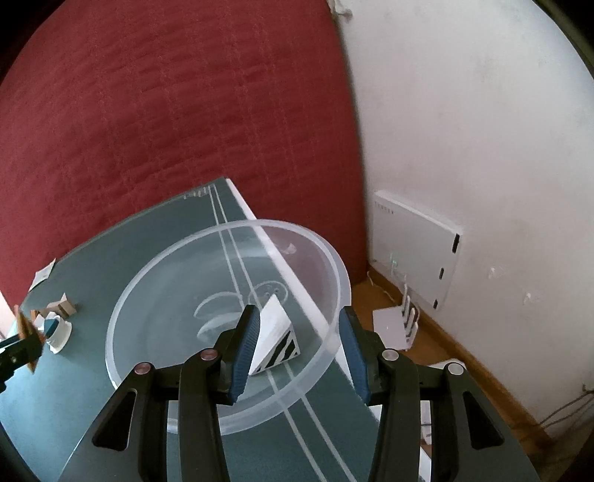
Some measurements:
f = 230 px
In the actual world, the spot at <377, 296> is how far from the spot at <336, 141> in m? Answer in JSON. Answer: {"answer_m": 0.71}
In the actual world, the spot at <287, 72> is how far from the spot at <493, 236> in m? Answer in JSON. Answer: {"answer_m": 0.75}
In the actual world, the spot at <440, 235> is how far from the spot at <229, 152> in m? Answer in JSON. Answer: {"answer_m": 0.68}
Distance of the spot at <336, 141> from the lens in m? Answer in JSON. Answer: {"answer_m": 0.73}
